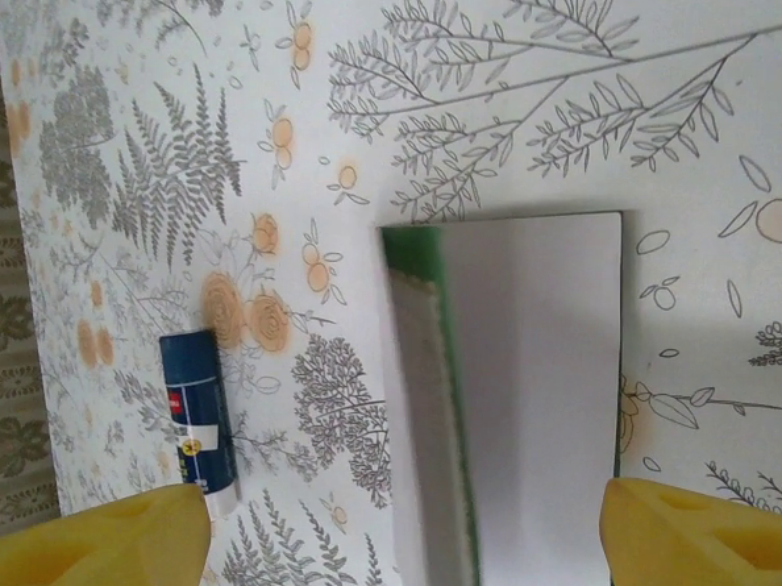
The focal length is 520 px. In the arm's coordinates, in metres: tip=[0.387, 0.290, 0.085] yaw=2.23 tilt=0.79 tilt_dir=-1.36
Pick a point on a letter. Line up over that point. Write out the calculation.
Letter: at (533, 391)
Where the gripper would land: (568, 414)
Gap right in the image ≈ -0.011 m
Gap up in the image ≈ 0.004 m
Image right, in the arm's axes = (cos(yaw), sin(yaw)) = (cos(2.23), sin(2.23)) = (-0.612, 0.790)
Image up, in the arm's axes = (-sin(yaw), cos(yaw)) = (-0.790, -0.612)
Move = gap right · image right + gap up · image up = -0.011 · (-0.612, 0.790) + 0.004 · (-0.790, -0.612) = (0.004, -0.011) m
Goal = tip + move = (0.387, 0.290) + (0.004, -0.011) = (0.391, 0.279) m
Distance to move = √(0.004² + (-0.011)²) = 0.012 m
Lined up already (within 0.02 m)? 0.012 < 0.02, so yes
